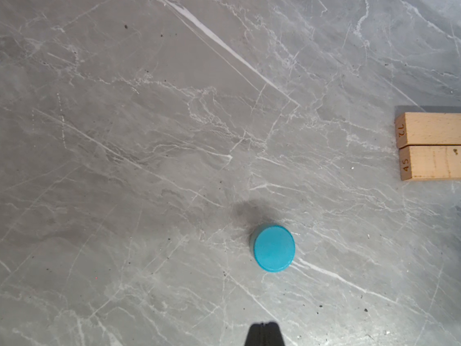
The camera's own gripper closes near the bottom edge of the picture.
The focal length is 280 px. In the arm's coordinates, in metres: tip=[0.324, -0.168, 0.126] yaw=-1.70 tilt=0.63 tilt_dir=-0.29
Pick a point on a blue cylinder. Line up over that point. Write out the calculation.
Blue cylinder: at (273, 247)
Going straight down, the gripper lands at: (244, 280)
Error right in the image ≈ 0.017 m
Error up in the image ≈ 0.024 m
Image right, in the arm's axes = (cos(yaw), sin(yaw)) = (cos(-1.70), sin(-1.70)) = (-0.129, -0.992)
Image up, in the arm's axes = (-sin(yaw), cos(yaw)) = (0.992, -0.129)
Move = error right × image right + error up × image up = 0.017 × (-0.129, -0.992) + 0.024 × (0.992, -0.129) = (0.022, -0.020) m
New position = tip + move = (0.324, -0.168) + (0.022, -0.020) = (0.346, -0.188) m
Distance to move = √(0.022² + (-0.020)²) = 0.030 m
Lined up already (within 0.02 m)? 0.030 ≥ 0.02, so no
